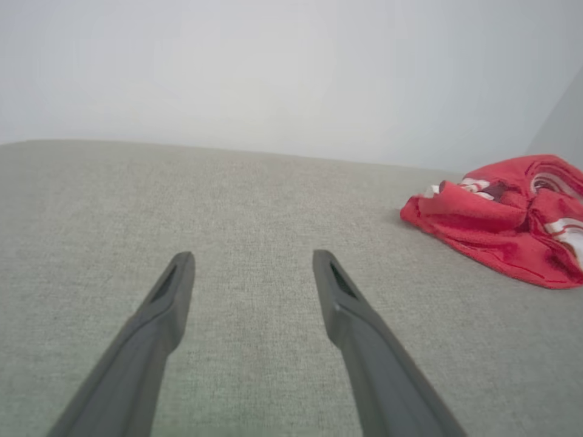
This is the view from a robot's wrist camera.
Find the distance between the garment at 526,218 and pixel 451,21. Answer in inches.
That's roughly 13.4 inches.

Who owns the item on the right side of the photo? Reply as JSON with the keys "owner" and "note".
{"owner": null, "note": "The photo doesn't show who owns it, so I can't tell."}

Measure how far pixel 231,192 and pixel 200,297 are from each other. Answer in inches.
Estimated: 5.3 inches.

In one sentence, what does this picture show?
A crumpled, patterned piece of fabric lies at the right side of a flat surface in front of a plain wall, with two gripper fingers reaching in from the bottom.

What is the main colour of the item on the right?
Red

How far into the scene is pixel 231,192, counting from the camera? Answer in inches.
12.1 inches.

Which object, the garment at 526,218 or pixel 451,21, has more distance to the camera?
Farther: pixel 451,21

